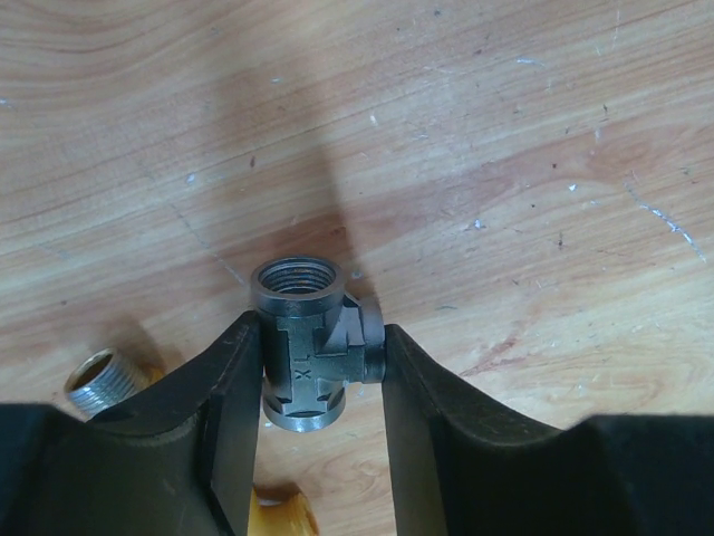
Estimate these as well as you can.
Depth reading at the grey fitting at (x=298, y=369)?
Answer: Roughly 13.1 centimeters
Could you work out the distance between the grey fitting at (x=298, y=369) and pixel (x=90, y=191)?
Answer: Roughly 7.5 centimeters
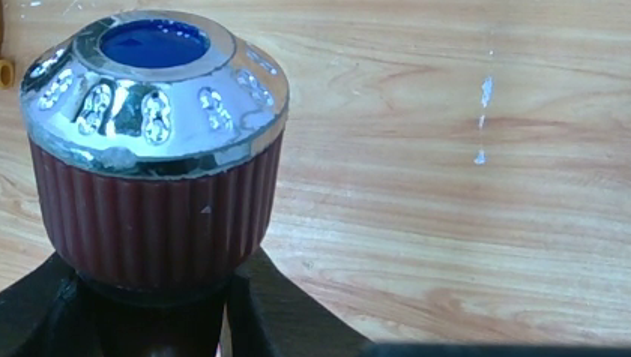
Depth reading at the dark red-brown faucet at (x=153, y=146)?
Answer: Roughly 8.1 centimeters
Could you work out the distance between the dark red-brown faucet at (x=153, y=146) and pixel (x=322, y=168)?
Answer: Roughly 27.2 centimeters
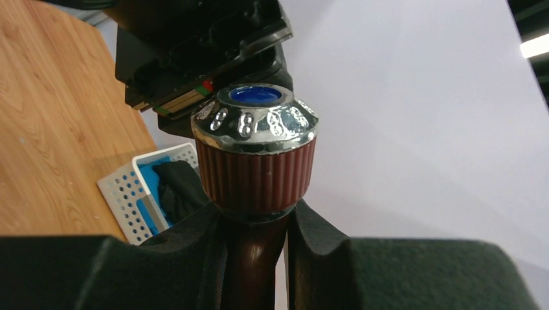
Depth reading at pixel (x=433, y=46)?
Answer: Roughly 66.9 centimeters
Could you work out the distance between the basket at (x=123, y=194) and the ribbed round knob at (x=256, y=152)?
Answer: Roughly 45.7 centimeters
